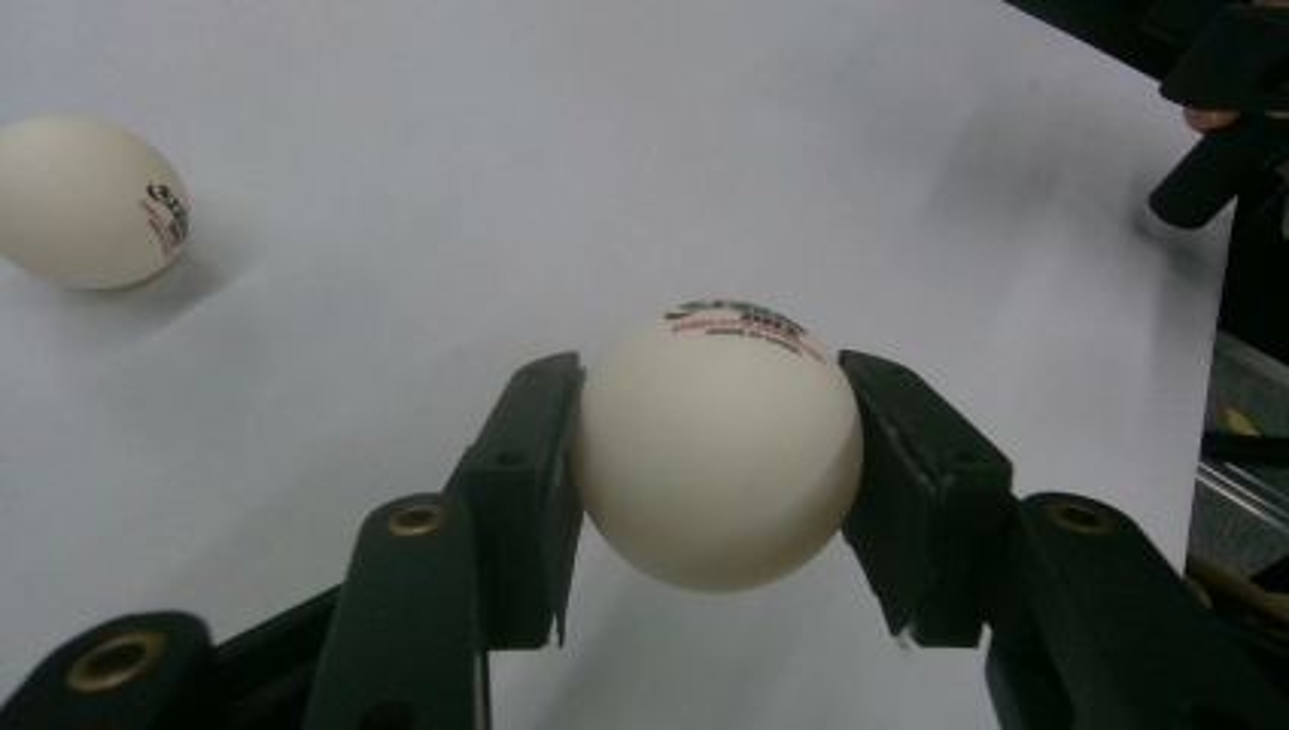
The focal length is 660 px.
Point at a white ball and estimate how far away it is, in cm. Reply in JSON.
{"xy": [715, 451], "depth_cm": 6.9}
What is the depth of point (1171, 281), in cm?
27.2
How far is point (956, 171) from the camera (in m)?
0.284
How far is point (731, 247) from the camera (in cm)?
22.7
